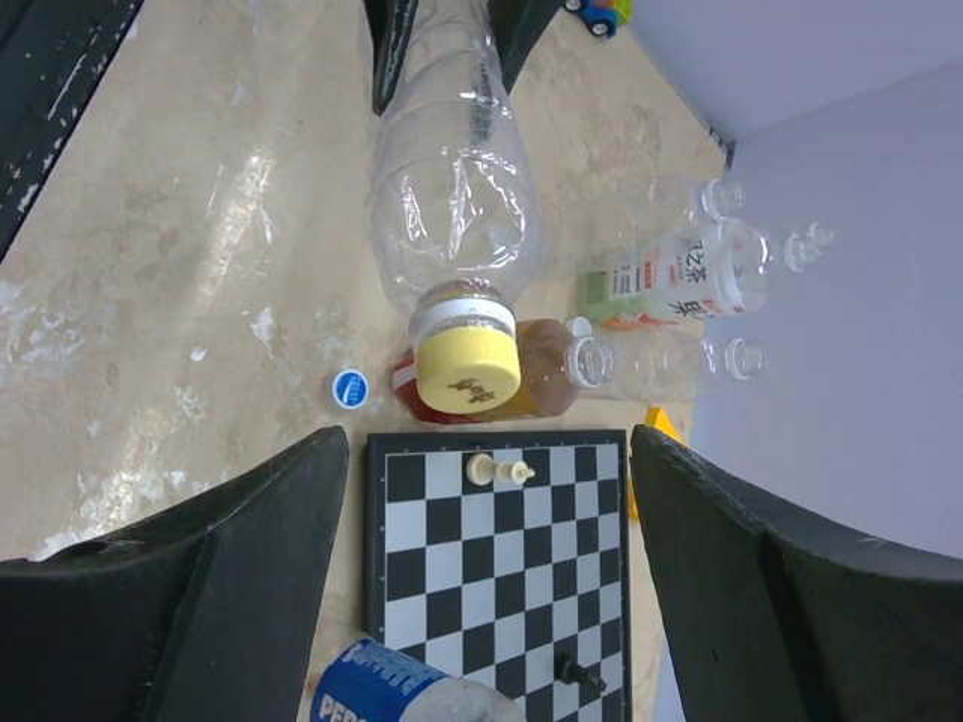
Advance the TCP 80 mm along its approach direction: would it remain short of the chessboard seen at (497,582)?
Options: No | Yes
Yes

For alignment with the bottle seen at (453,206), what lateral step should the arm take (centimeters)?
left 1.0 cm

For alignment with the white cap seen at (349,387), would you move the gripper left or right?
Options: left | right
left

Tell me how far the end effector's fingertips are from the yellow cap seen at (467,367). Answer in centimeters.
2.1 cm

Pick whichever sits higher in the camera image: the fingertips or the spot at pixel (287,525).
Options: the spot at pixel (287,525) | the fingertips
the fingertips

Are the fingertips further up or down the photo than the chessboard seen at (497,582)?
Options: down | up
up

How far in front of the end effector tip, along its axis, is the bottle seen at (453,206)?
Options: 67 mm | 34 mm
67 mm

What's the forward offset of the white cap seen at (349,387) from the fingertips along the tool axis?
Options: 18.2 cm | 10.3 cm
18.2 cm

